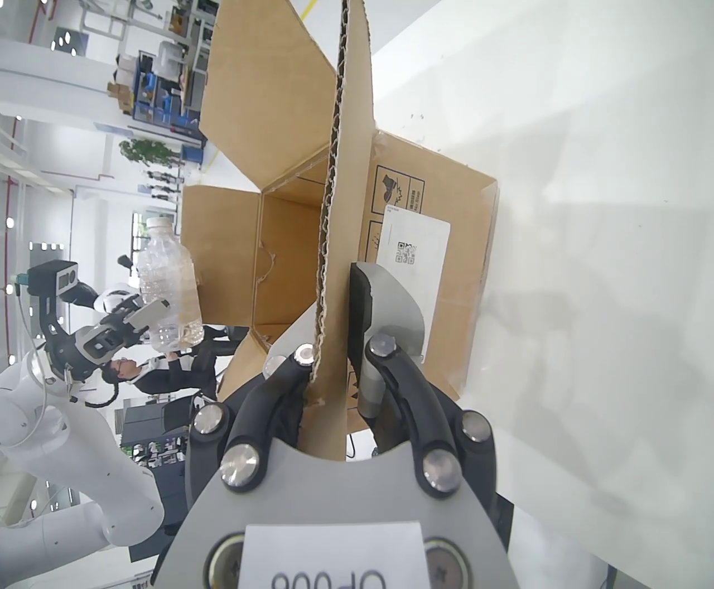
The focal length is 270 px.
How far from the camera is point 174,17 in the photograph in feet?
11.253

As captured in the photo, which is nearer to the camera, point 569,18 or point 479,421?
point 479,421

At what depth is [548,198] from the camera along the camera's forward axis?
230mm

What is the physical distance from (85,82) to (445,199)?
6317 mm

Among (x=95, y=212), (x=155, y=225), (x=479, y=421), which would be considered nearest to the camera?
(x=479, y=421)

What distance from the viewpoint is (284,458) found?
6.0cm

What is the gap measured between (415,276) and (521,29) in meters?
0.290

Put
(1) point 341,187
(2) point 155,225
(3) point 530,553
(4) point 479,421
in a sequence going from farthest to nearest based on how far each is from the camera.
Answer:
(2) point 155,225 > (3) point 530,553 > (1) point 341,187 > (4) point 479,421

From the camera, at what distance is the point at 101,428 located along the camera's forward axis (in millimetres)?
400

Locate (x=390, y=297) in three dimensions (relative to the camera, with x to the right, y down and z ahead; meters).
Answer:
(0.016, 0.004, 0.099)

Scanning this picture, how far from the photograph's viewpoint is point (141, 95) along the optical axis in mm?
3925

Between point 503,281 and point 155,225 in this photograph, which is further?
point 155,225

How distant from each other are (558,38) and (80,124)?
253.95 inches

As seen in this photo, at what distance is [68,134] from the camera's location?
4364 millimetres

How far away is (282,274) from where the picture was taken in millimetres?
449

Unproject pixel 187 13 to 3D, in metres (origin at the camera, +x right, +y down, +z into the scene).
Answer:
(-2.233, -3.861, 3.402)

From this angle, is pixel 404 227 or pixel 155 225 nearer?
pixel 404 227

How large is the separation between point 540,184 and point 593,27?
14.3cm

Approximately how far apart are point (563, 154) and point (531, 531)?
34.3cm

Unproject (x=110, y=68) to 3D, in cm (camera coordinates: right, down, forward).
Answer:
(-374.8, -348.1, 385.4)

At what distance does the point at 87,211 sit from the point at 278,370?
7.050 m

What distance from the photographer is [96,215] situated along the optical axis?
195.21 inches

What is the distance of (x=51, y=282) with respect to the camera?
29.9cm
